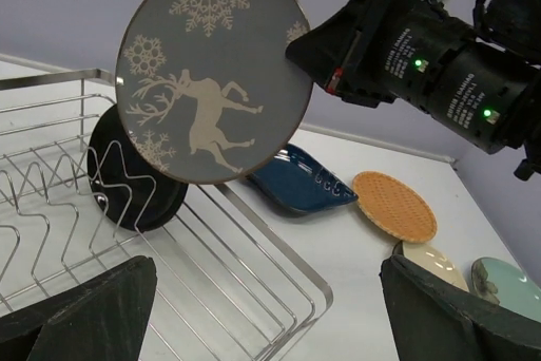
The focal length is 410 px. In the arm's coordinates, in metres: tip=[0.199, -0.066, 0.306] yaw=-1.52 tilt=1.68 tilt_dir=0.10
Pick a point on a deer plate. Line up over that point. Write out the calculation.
Deer plate: pixel (212, 69)
Going straight down, the gripper lands: below the image
Gap right in the image ≈ -0.034 m
Gap up in the image ≈ 0.290 m
Image right, in the arm's axes = (cos(yaw), sin(yaw)) = (cos(-1.52), sin(-1.52)) = (0.051, -0.999)
Image up, in the arm's axes = (-sin(yaw), cos(yaw)) = (0.999, 0.051)
Move = gap right × image right + gap up × image up = -0.034 × (0.051, -0.999) + 0.290 × (0.999, 0.051) = (0.288, 0.049) m
Goal = tip + move = (0.199, -0.066) + (0.288, 0.049) = (0.487, -0.017) m
Distance to move = √(0.288² + 0.049²) = 0.292 m
Lined up before the move (within 0.02 m)? 0.292 ≥ 0.02, so no
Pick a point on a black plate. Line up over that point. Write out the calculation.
Black plate: pixel (134, 184)
Going straight down, the gripper lands: below the image
Gap right in the image ≈ -0.076 m
Gap up in the image ≈ 0.262 m
Image right, in the arm's axes = (cos(yaw), sin(yaw)) = (cos(-1.52), sin(-1.52)) = (0.051, -0.999)
Image up, in the arm's axes = (-sin(yaw), cos(yaw)) = (0.999, 0.051)
Move = gap right × image right + gap up × image up = -0.076 × (0.051, -0.999) + 0.262 × (0.999, 0.051) = (0.258, 0.089) m
Goal = tip + move = (0.199, -0.066) + (0.258, 0.089) = (0.457, 0.023) m
Distance to move = √(0.258² + 0.089²) = 0.273 m
Lined up before the move (within 0.02 m)? 0.273 ≥ 0.02, so no
